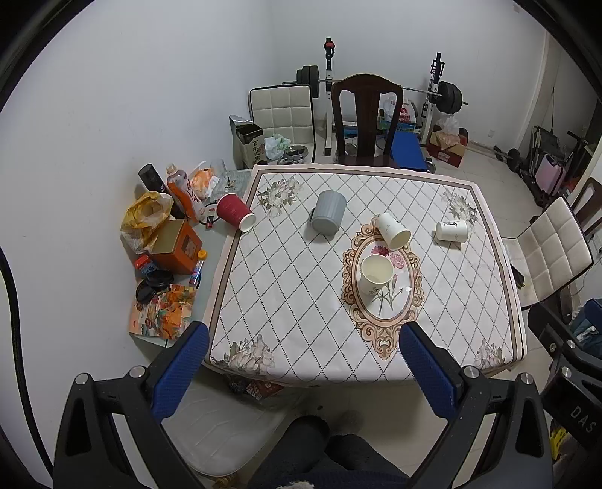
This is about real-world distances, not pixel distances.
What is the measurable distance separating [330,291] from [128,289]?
59.2cm

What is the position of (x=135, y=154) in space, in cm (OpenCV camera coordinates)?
(-50.0, -30.0, 50.7)

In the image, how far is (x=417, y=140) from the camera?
1702 millimetres

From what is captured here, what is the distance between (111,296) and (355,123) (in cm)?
261.3

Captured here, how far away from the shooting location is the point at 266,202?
735mm

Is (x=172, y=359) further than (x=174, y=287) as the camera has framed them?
No

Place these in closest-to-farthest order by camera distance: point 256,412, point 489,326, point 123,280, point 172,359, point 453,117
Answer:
point 172,359 < point 489,326 < point 123,280 < point 256,412 < point 453,117

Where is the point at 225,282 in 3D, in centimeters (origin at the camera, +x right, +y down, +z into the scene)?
(-20.9, 7.4, 59.4)

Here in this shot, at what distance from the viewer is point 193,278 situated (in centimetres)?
60.3

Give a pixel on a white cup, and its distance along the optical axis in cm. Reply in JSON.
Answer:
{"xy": [394, 230], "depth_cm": 55.8}

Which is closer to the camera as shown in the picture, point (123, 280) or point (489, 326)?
point (489, 326)

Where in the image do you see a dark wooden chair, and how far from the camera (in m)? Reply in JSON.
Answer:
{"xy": [366, 120], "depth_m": 1.157}

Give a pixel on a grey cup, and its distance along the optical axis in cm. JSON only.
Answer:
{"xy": [329, 211], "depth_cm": 59.3}

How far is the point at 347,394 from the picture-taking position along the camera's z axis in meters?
0.977

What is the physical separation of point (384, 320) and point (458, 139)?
2.197 metres

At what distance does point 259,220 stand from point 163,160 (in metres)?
0.412

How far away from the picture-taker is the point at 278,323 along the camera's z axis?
1.724ft

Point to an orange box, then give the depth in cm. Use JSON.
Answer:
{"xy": [176, 247], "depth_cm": 53.5}

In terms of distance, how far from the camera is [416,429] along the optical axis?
0.821 m

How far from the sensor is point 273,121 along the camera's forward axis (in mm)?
1335

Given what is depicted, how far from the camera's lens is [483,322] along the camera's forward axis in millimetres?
461

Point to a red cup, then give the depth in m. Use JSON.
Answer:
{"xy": [235, 215], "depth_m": 0.634}
